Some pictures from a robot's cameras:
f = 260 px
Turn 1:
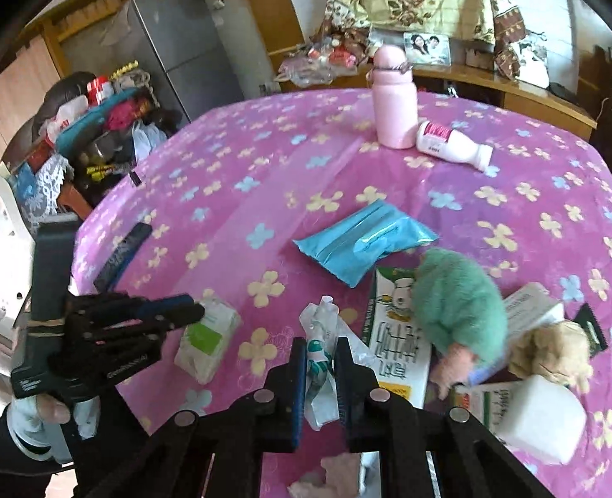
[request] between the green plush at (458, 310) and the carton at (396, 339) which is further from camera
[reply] The carton.
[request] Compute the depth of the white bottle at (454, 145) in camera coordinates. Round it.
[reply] Approximately 29 cm.
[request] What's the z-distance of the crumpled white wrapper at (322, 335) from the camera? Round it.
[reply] Approximately 12 cm.
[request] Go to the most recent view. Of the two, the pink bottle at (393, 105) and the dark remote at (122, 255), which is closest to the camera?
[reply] The pink bottle.
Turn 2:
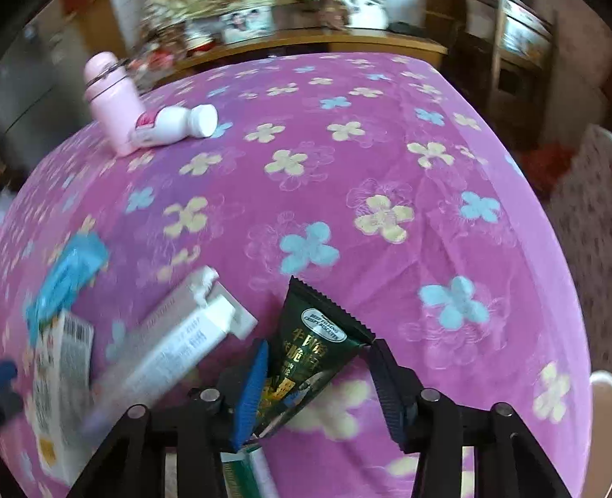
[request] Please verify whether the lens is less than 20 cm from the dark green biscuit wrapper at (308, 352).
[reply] Yes.
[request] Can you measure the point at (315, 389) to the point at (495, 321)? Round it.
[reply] Approximately 11 cm.
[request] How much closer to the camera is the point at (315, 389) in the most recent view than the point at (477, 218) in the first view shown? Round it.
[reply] 14 cm.
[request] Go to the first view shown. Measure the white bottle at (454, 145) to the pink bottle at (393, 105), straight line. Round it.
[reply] Approximately 10 cm.
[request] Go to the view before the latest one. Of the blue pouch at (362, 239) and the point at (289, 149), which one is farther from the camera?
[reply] The point at (289, 149).
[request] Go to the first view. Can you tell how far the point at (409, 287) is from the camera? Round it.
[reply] Approximately 17 cm.
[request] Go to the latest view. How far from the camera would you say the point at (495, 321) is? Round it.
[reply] Approximately 12 cm.
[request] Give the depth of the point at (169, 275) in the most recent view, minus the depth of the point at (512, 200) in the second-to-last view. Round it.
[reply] -9 cm.
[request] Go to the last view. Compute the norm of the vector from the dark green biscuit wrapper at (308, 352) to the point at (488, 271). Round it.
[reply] Approximately 13 cm.
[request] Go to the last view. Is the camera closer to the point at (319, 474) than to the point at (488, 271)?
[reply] Yes.
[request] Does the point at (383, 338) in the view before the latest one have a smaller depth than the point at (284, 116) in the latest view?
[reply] Yes.
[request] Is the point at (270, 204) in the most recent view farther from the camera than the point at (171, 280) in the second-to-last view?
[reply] No.
